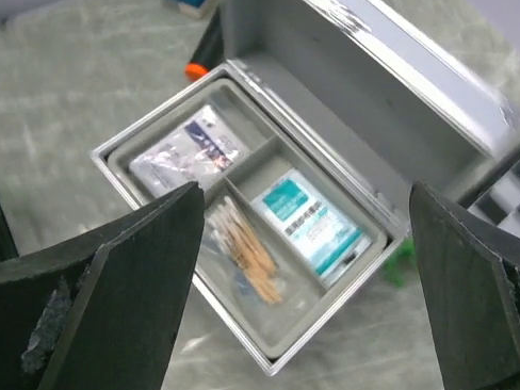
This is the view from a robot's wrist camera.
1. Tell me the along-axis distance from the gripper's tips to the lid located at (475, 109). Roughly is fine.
~4in.
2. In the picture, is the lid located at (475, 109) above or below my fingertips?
Above.
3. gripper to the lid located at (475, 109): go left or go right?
Right.
